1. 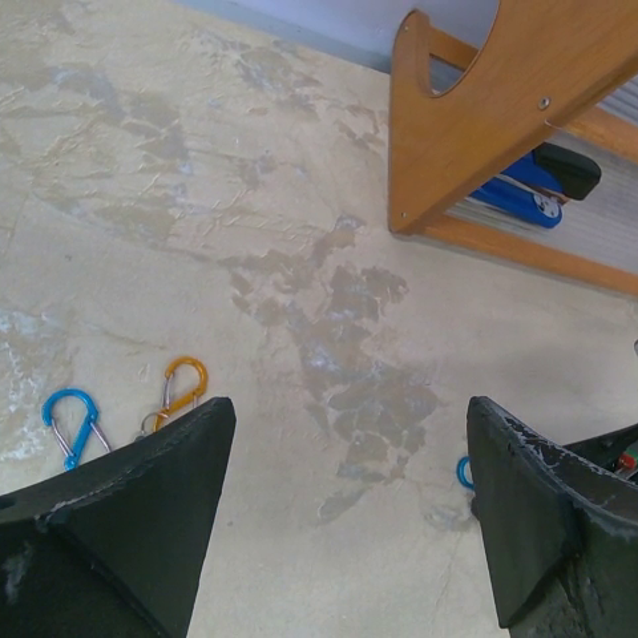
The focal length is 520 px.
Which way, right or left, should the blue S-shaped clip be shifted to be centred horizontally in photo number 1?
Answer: right
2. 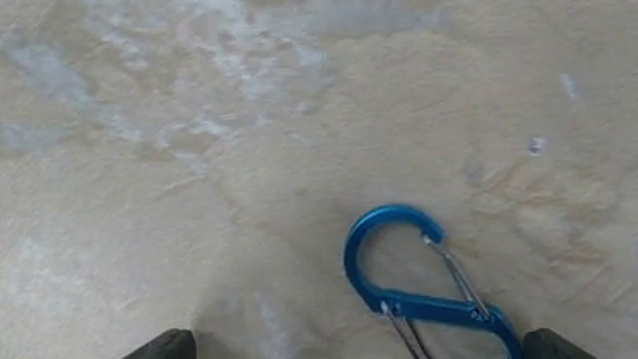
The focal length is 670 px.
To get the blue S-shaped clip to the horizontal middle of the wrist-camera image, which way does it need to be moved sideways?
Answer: left
